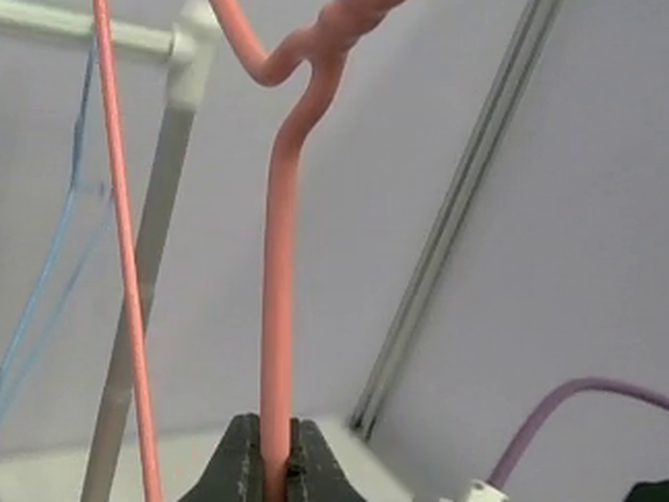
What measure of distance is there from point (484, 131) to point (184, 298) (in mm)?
458

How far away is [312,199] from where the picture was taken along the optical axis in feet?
3.20

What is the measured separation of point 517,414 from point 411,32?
1.628 ft

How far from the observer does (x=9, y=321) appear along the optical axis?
79.3 cm

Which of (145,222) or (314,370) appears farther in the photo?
(314,370)

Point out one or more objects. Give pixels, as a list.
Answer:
- hanger (281,246)

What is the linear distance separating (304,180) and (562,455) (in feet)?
1.53

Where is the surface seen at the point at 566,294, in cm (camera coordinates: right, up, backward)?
(28.7, -5.5, -101.0)

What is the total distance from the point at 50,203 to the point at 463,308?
23.26 inches

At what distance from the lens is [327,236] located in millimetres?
1018

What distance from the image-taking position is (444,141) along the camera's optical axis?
3.504ft

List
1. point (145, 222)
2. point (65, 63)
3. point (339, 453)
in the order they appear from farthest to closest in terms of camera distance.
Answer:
point (339, 453) > point (65, 63) > point (145, 222)

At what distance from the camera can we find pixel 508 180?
1.08 meters

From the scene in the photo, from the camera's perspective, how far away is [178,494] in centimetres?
91.6

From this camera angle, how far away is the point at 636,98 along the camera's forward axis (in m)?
0.96

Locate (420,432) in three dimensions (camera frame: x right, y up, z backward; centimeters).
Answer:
(12.6, -26.8, -117.1)

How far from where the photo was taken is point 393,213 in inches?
42.36

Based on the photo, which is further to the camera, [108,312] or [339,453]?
[339,453]
